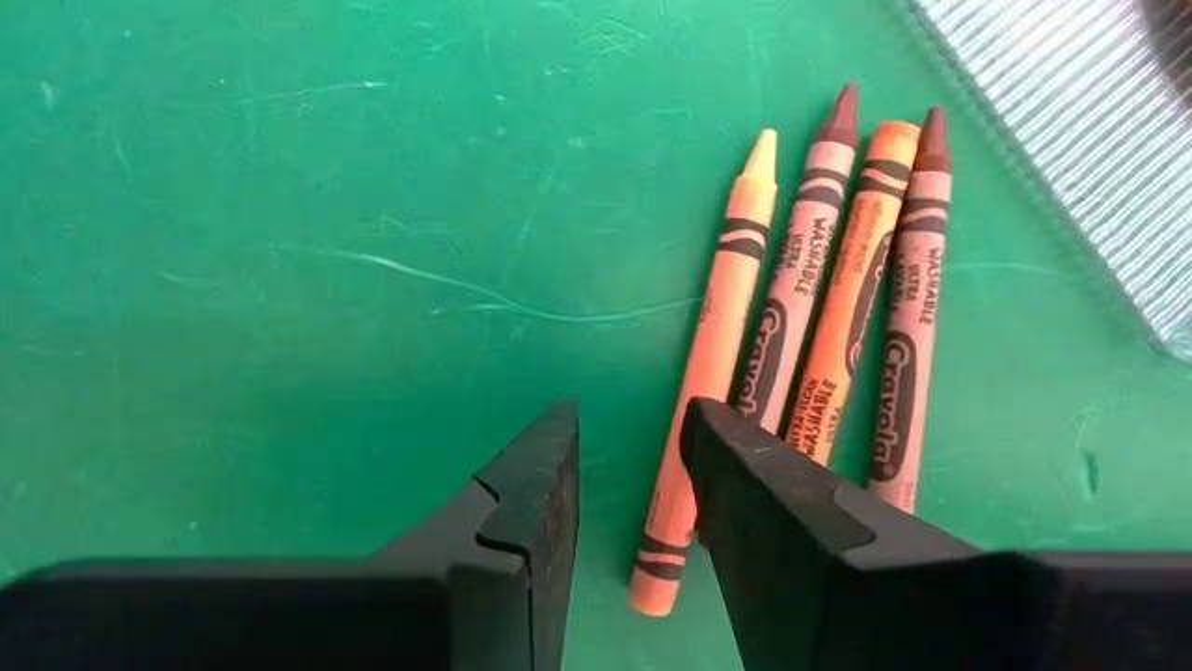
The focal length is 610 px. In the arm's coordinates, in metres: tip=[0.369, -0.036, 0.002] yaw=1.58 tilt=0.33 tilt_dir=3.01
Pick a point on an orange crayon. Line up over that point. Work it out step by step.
Orange crayon: at (826, 383)
Spot straight below the gripper: (643, 424)
Error right in the image ≈ 0.034 m
Error up in the image ≈ 0.009 m
Image right, in the arm's axes = (cos(yaw), sin(yaw)) = (cos(1.58), sin(1.58)) = (-0.009, 1.000)
Image up, in the arm's axes = (-sin(yaw), cos(yaw)) = (-1.000, -0.009)
Move = error right × image right + error up × image up = 0.034 × (-0.009, 1.000) + 0.009 × (-1.000, -0.009) = (-0.009, 0.034) m
Goal = tip + move = (0.369, -0.036) + (-0.009, 0.034) = (0.360, -0.002) m
Distance to move = √((-0.009)² + 0.034²) = 0.035 m
Lined up before the move (within 0.02 m)? 0.035 ≥ 0.02, so no
